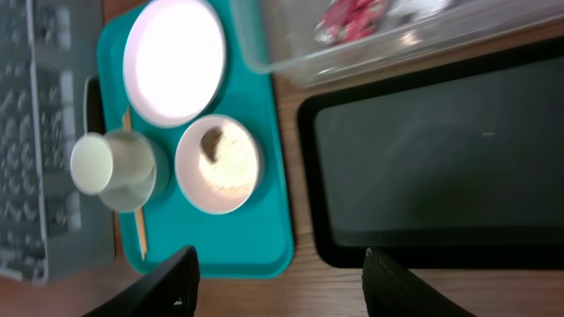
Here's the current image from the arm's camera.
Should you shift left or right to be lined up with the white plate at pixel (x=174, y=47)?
left

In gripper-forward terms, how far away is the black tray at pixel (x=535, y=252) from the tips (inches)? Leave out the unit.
5.2

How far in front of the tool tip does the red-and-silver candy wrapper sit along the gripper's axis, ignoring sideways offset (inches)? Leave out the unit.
10.3

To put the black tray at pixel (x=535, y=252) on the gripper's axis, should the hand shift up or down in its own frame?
down

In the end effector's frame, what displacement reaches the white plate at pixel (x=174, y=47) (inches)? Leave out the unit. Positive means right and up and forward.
[-6.1, 1.8, 14.6]

